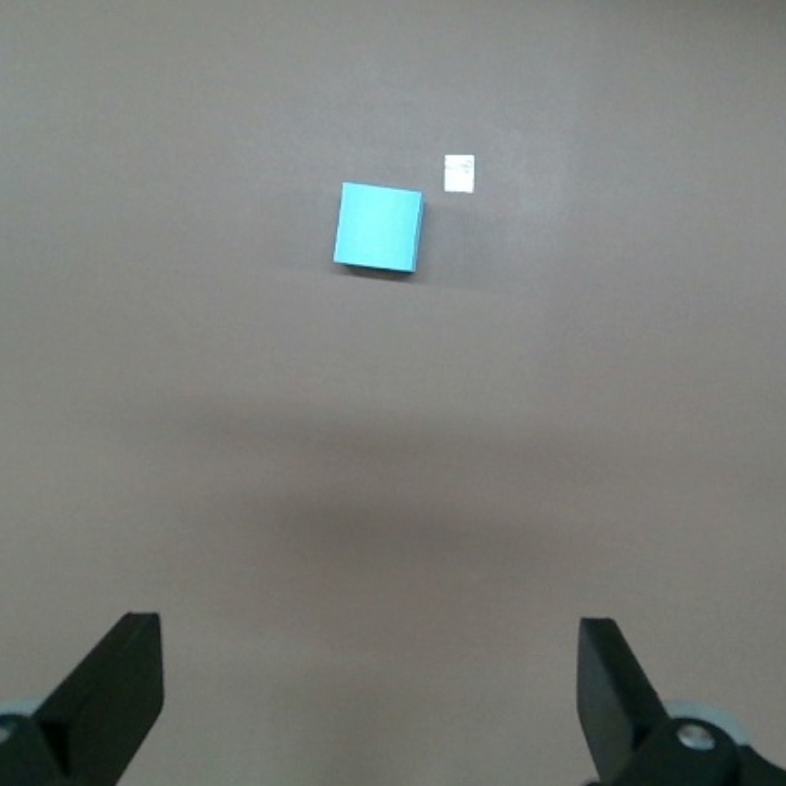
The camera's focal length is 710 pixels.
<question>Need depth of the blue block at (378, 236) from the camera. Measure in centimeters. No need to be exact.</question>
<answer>About 57 centimeters.</answer>
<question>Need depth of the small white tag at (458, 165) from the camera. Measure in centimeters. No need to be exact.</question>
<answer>About 58 centimeters.</answer>
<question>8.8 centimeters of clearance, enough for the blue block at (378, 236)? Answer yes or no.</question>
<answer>Yes.</answer>
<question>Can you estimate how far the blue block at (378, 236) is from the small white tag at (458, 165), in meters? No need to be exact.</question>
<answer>About 0.09 meters.</answer>
